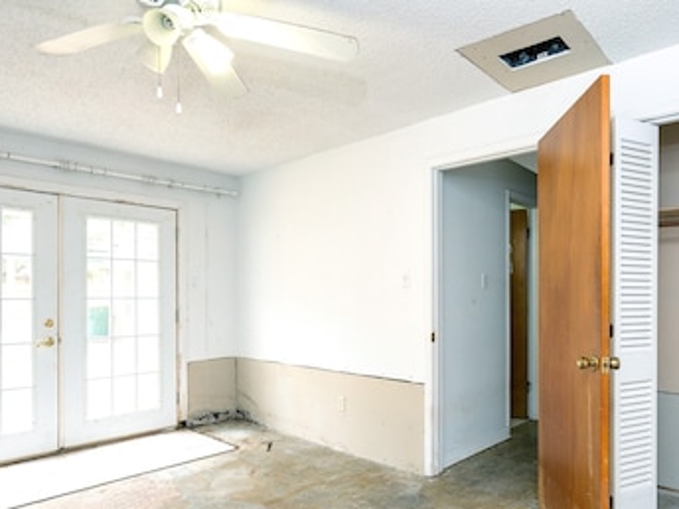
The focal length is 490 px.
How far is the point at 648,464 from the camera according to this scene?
2176 millimetres

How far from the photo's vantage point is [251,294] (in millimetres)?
4905

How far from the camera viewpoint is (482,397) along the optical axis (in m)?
3.67

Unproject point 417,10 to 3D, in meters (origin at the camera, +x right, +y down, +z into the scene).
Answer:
(0.35, -1.00, 2.09)

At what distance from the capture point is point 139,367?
445 cm

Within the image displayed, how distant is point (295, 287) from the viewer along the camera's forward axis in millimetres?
4388

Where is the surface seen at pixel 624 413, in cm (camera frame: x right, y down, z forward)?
(140, 78, 214)

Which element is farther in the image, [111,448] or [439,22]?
[111,448]

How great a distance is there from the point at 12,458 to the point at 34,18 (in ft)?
10.1

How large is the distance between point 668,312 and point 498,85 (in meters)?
1.73

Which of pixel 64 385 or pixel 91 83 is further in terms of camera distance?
pixel 64 385

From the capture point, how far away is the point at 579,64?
2.45m

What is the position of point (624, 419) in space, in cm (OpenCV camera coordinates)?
(139, 81, 214)

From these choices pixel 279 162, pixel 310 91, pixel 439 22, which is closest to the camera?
pixel 439 22

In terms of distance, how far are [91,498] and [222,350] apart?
196 centimetres

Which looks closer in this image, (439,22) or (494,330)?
(439,22)

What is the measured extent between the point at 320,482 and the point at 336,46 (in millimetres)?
2628

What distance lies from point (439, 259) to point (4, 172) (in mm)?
3203

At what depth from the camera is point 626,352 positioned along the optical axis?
2153 millimetres

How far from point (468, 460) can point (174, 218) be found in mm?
3340

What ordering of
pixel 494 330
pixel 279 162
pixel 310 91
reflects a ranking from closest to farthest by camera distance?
pixel 310 91 < pixel 494 330 < pixel 279 162

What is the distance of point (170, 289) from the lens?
4.68 metres

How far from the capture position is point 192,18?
1814mm
